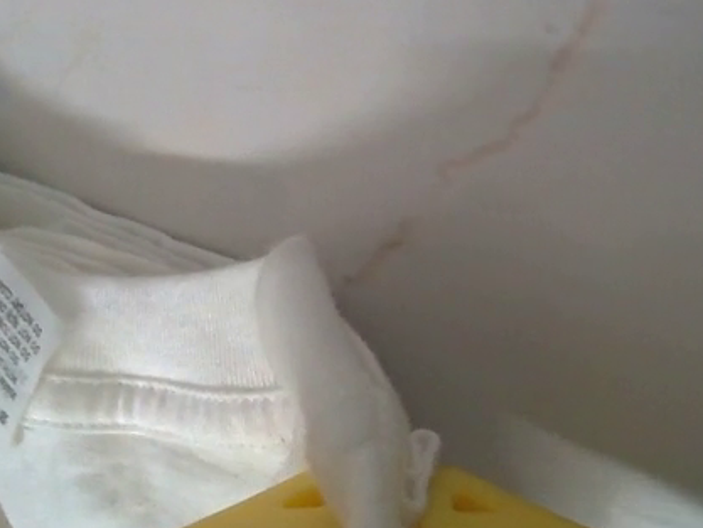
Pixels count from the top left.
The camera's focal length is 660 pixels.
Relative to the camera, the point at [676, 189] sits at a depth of 8.3 cm.
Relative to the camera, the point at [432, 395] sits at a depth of 11.2 cm.
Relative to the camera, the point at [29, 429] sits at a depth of 15.1 cm.
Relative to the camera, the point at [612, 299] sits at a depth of 9.1 cm.
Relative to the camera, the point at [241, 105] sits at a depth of 12.3 cm.
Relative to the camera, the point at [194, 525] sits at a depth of 7.5 cm.
